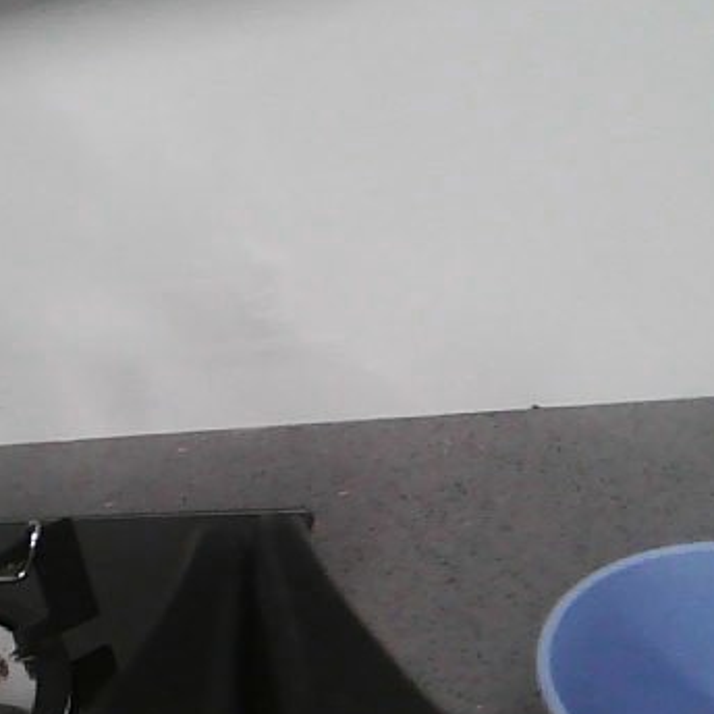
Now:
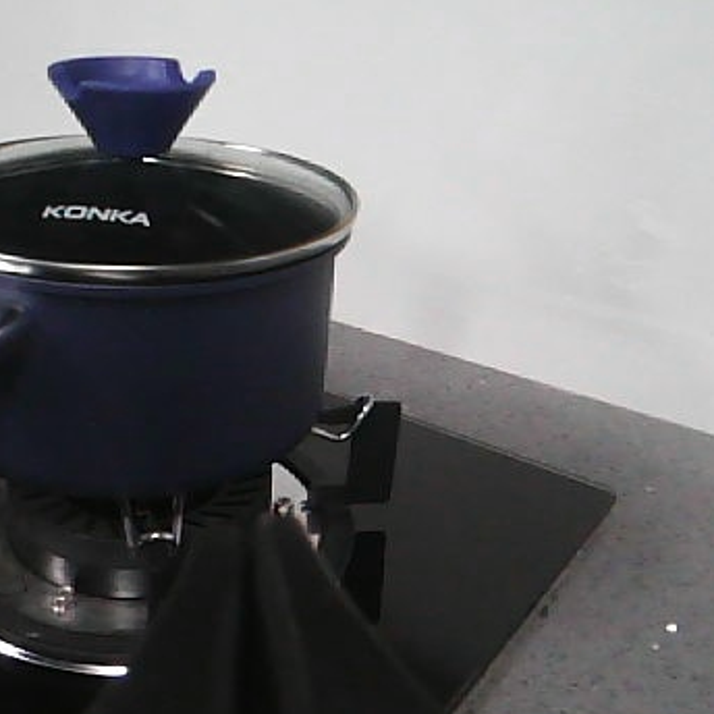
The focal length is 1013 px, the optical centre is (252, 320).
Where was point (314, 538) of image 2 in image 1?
[32, 685]
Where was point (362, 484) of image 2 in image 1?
[62, 611]
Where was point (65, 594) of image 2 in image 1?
out of view
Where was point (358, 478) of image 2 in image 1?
[56, 606]
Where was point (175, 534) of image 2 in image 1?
out of view
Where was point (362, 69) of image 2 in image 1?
out of view
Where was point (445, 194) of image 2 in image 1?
[80, 288]
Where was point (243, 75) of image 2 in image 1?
out of view
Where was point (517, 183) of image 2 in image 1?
[139, 257]
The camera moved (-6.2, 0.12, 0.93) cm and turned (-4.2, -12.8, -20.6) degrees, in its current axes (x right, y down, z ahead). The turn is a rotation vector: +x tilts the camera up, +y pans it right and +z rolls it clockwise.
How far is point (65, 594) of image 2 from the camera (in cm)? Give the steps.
In image 1: out of view, so can't triangulate
Depth by eye ≈ 38.0 cm
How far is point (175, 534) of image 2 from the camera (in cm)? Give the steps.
In image 1: out of view, so can't triangulate
Depth by eye ≈ 35.0 cm
